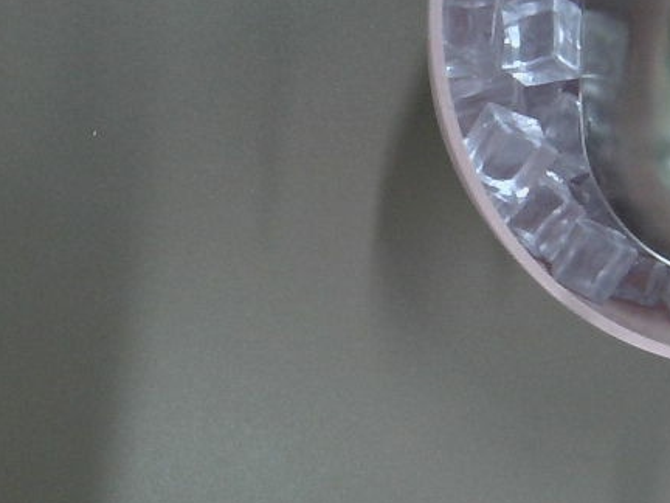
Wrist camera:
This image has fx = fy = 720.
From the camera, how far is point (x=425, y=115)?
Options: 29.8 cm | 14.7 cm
29.8 cm
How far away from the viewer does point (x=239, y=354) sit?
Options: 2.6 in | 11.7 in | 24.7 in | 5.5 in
11.7 in
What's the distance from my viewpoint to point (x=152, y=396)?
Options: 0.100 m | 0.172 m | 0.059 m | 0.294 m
0.294 m
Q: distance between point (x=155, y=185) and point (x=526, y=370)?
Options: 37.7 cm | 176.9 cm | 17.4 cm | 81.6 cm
17.4 cm
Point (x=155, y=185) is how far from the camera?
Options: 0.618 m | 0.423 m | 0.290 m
0.290 m
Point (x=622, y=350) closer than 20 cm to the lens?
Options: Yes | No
No
